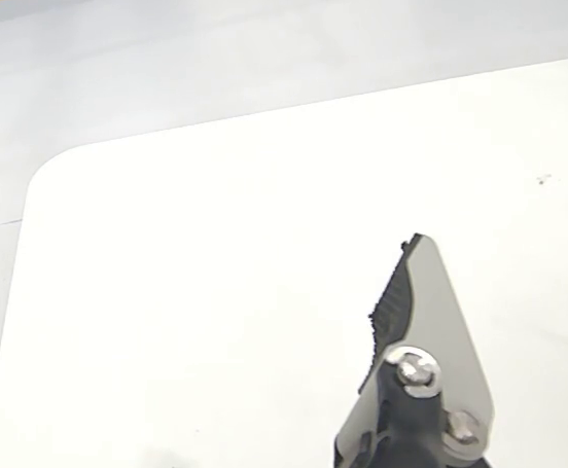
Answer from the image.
The white table seen at (240, 306) is how far from the camera? roughly 31.1 centimetres
What depth does the camera see point (193, 302) at? roughly 31.0 centimetres
Which of the two, point (229, 225) or point (329, 54), is further from the camera? point (329, 54)
Roughly how far is point (193, 302) from the white table seen at (240, 306) in the actual scene? roughly 2.9 centimetres
How far from the camera would you say point (263, 224) is? roughly 35.6 centimetres
